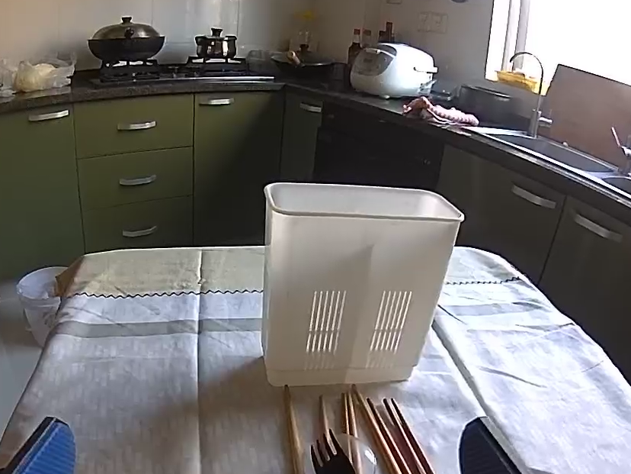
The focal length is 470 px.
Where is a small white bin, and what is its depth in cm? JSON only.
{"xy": [356, 259], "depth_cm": 32.6}
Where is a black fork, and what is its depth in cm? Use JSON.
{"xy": [331, 462], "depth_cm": 30.7}
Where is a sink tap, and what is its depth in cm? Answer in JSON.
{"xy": [538, 122], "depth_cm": 128.7}
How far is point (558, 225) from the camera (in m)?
0.917
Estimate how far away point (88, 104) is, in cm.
150.5
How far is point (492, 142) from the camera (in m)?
1.066
